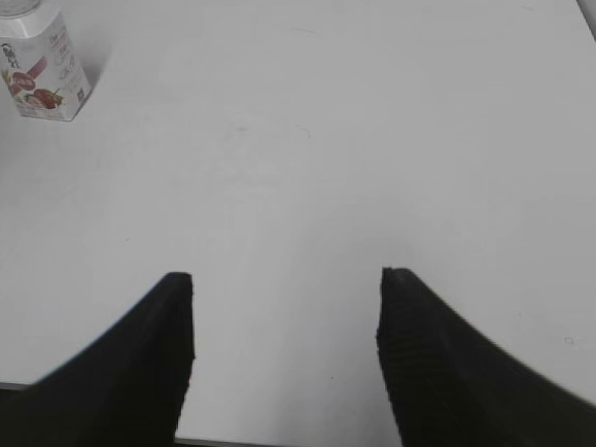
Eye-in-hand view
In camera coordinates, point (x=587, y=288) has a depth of 380 mm.
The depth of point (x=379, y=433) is 319 mm.
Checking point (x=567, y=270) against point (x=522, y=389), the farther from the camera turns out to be point (x=567, y=270).
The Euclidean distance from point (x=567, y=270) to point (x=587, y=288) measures 18 mm.
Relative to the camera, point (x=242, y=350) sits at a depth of 347 mm.
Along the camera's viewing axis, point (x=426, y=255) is 391 mm out.
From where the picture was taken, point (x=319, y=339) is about 352 mm away.
